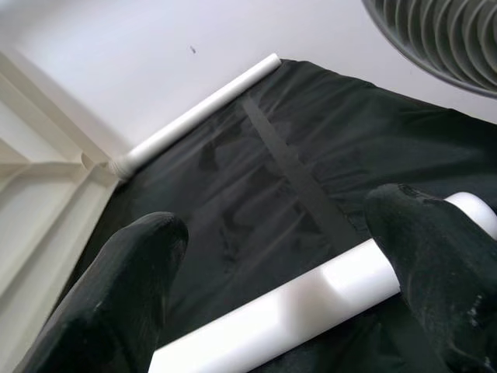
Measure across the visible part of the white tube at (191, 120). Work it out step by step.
Real span ≈ 38.2 cm
Opposite edges: (114, 173), (280, 61)
Apparent span = √((280 - 114)² + (173 - 61)²) = 200 px
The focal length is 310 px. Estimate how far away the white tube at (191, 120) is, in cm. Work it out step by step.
Depth = focal length · real span / apparent span = 310 · 38.2 / 200 = 59.2 cm
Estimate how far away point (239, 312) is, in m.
0.17
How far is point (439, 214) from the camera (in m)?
0.07
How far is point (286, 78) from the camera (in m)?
0.53
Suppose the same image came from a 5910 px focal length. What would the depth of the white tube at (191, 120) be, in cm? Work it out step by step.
Depth = focal length · real span / apparent span = 5910 · 38.2 / 200 = 1128.8 cm
